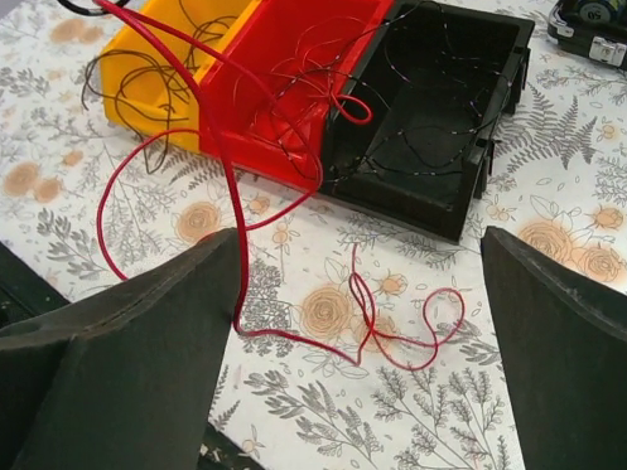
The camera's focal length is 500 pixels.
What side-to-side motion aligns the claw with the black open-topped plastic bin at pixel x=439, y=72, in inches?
2.7 inches to the right
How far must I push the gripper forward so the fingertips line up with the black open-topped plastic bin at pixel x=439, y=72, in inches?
11.5 inches
